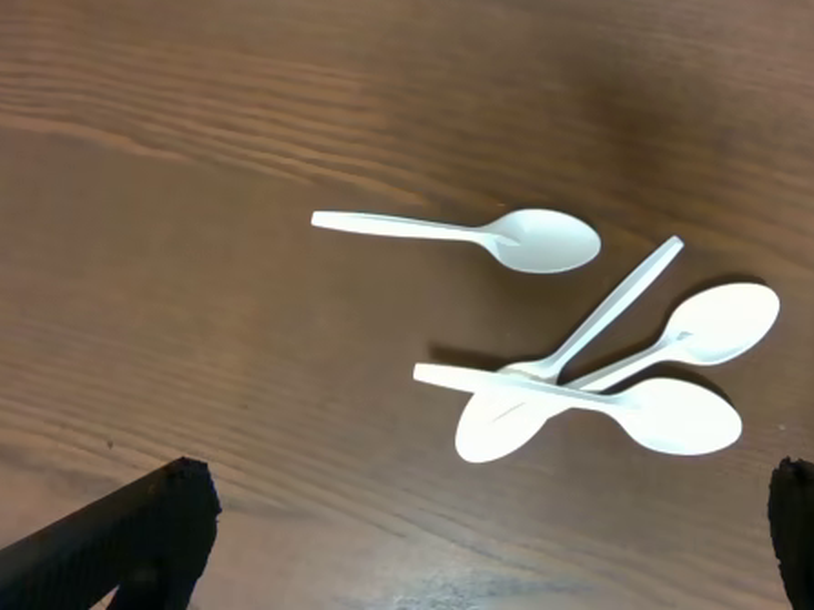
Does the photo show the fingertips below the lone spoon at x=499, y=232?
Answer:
yes
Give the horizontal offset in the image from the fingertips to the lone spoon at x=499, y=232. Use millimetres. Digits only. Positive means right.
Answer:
+9
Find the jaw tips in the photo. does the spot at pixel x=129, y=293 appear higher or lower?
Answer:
higher
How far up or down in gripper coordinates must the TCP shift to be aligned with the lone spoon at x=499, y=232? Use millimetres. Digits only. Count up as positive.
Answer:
-50
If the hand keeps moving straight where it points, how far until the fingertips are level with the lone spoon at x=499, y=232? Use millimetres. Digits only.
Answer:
243
